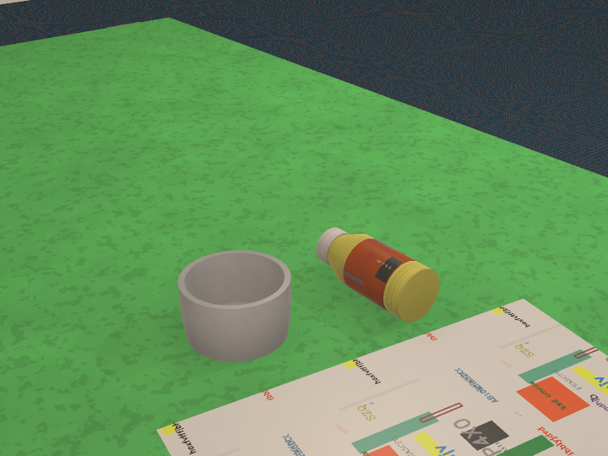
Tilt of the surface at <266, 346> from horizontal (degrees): 83 degrees
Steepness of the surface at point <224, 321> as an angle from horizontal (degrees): 89 degrees
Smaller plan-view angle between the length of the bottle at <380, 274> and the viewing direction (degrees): 38 degrees
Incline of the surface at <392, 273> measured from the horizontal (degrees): 37 degrees
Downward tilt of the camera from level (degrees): 28 degrees
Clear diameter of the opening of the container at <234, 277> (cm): 7.0 cm
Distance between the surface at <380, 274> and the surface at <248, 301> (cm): 10.4 cm
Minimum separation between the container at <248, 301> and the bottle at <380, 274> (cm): 5.0 cm
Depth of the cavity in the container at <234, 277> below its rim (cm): 4.2 cm
